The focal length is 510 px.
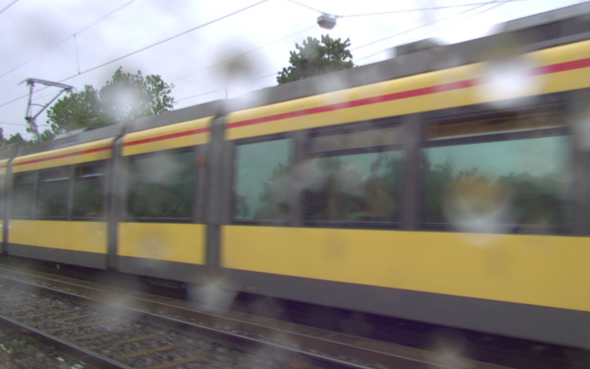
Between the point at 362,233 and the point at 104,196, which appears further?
the point at 104,196

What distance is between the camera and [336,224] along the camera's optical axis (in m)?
6.37

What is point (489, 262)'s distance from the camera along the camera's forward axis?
4868mm

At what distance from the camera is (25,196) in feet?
46.4

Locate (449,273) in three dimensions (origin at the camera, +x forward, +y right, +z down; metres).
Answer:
(5.15, 1.60, 0.89)

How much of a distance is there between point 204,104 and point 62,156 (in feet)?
17.8

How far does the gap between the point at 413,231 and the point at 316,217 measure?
1439 millimetres

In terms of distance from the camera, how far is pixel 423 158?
5.45 meters

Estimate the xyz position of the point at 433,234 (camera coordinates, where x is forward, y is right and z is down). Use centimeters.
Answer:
(531, 147, 52)

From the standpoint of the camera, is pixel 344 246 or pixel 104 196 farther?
pixel 104 196

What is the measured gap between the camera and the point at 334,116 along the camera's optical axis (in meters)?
6.48

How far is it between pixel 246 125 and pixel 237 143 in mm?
314

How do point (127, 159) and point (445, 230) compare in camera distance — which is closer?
point (445, 230)

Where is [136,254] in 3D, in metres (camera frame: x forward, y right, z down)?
(9.80, -2.96, 1.28)

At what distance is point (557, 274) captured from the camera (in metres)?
4.40

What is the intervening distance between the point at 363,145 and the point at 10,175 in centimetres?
1266

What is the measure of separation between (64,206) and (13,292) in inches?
85.6

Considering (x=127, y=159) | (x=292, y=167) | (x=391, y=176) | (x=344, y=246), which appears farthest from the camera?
(x=127, y=159)

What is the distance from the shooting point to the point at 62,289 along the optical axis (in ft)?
36.6

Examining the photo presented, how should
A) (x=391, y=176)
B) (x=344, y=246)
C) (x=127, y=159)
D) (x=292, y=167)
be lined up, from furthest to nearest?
1. (x=127, y=159)
2. (x=292, y=167)
3. (x=344, y=246)
4. (x=391, y=176)

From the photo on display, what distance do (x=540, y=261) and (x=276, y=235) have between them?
144 inches

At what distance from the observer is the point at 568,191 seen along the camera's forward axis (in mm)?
4437

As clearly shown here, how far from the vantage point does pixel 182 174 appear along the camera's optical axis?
8.99 m
